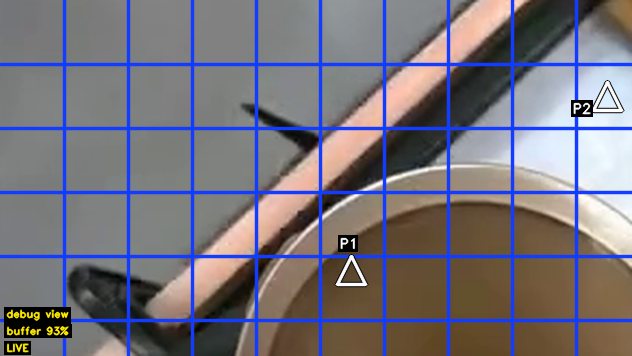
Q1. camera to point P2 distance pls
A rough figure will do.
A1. About 314 mm from the camera.

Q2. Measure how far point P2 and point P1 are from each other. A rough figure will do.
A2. It comes to 268 mm.

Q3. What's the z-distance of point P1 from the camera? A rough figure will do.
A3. Around 84 mm.

